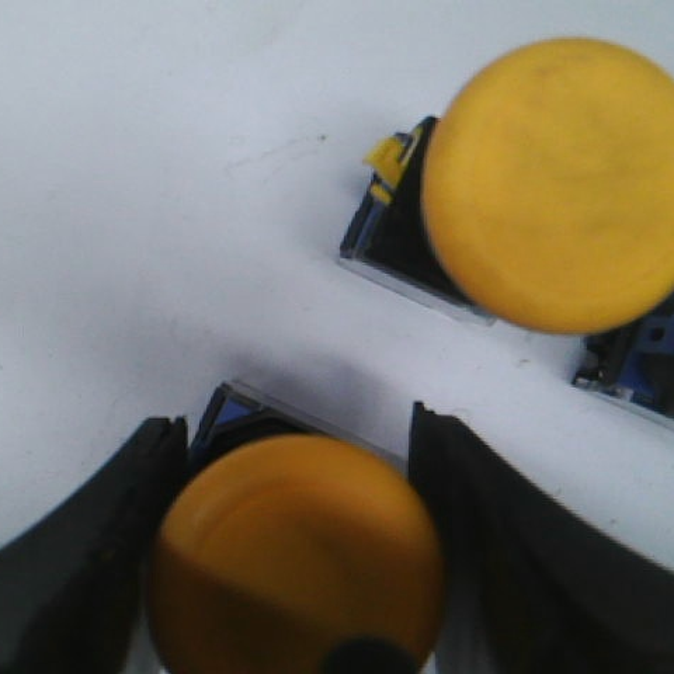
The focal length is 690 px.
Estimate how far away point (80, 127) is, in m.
0.156
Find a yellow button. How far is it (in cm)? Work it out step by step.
Pixel: (570, 172)
Edges: (568, 40), (568, 332)
Size in the image = 332 - 40 = 292 px
Real size ≈ 3.7 cm
Depth = focal length * real size / size in the image = 690 * 3.7 / 292 = 8.7 cm
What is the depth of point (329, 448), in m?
0.093
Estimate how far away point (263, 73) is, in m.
0.160
